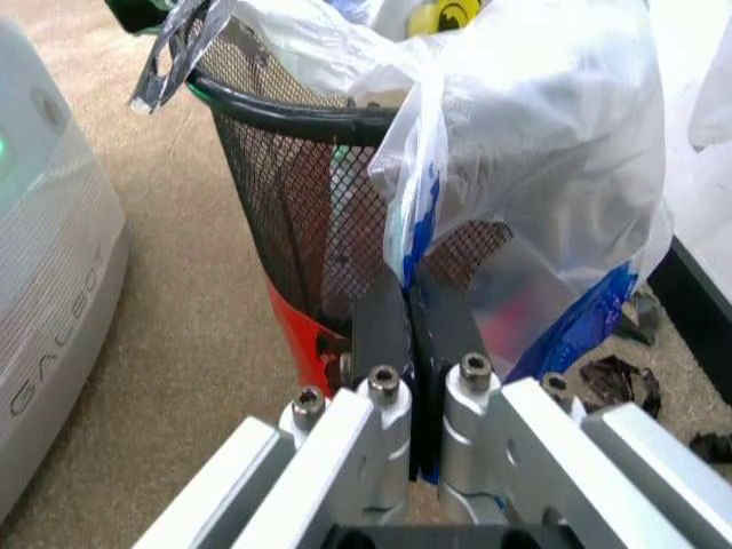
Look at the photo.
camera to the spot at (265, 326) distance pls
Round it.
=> approximately 42 centimetres
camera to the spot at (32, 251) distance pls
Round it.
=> approximately 30 centimetres
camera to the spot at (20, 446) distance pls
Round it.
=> approximately 30 centimetres
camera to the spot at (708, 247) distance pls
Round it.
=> approximately 34 centimetres
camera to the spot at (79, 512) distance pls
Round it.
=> approximately 31 centimetres
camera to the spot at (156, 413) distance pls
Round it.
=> approximately 36 centimetres
